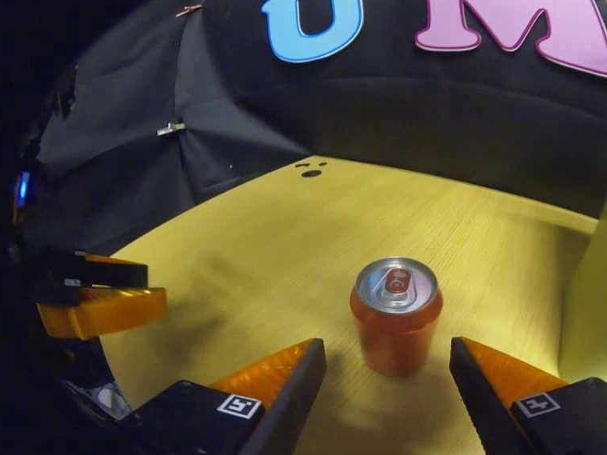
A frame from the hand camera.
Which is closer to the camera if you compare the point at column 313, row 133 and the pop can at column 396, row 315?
The nearer one is the pop can at column 396, row 315.
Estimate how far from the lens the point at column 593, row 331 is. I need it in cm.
It's roughly 8.0 centimetres from the lens.
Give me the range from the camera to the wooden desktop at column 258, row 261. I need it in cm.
Roughly 38.3 centimetres from the viewpoint.
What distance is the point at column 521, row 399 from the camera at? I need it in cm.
4.4 centimetres.
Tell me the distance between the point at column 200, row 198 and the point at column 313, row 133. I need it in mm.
approx 528 millimetres
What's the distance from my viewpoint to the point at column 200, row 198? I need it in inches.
Around 37.8 inches.
